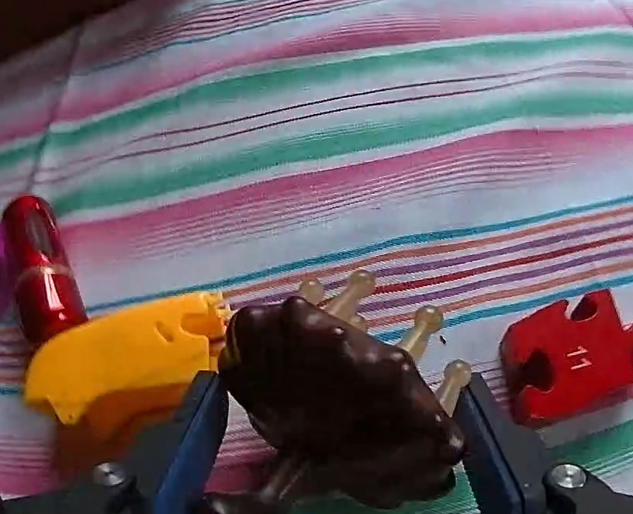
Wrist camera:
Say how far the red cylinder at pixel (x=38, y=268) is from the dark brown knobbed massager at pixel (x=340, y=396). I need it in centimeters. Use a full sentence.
A straight line from the red cylinder at pixel (x=38, y=268) to the dark brown knobbed massager at pixel (x=340, y=396) would be 12.4 centimeters long.
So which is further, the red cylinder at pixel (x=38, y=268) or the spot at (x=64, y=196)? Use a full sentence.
Of the red cylinder at pixel (x=38, y=268) and the spot at (x=64, y=196), the one farther from the camera is the spot at (x=64, y=196).
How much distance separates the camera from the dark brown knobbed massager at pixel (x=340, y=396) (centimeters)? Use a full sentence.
Relative to the camera, the dark brown knobbed massager at pixel (x=340, y=396) sits at a depth of 9.1 centimeters.
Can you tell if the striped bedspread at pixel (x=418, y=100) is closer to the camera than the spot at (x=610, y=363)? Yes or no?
No.
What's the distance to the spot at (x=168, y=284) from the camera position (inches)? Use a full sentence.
The spot at (x=168, y=284) lies at roughly 6.5 inches from the camera.
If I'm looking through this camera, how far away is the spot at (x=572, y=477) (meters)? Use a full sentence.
In camera coordinates, the spot at (x=572, y=477) has a depth of 0.069 meters.
